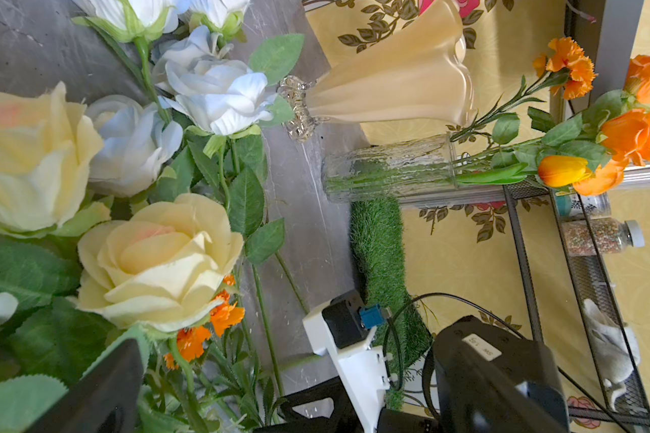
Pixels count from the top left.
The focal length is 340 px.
the orange fabric rose @ (561, 171) separation from fingertips - 40.5 cm.
forward distance from fingertips along the tool axis to the soft cream bloom @ (160, 259) - 5.9 cm.
the soft cream bloom @ (160, 259) left or right of hand - Left.
